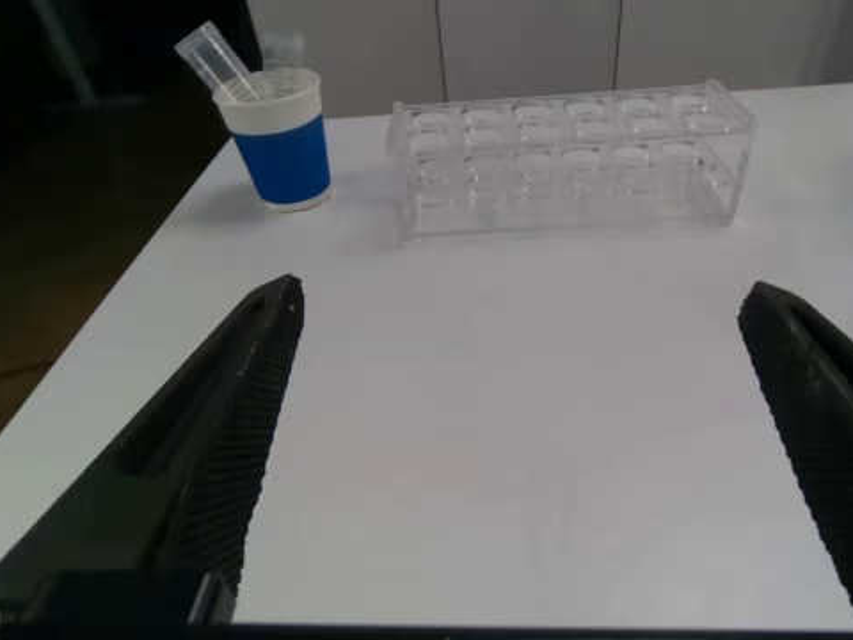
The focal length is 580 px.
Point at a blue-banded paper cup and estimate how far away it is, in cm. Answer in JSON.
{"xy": [274, 125], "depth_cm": 40.7}
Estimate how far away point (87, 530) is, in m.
0.066
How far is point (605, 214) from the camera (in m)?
0.413
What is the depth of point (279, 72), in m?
0.434
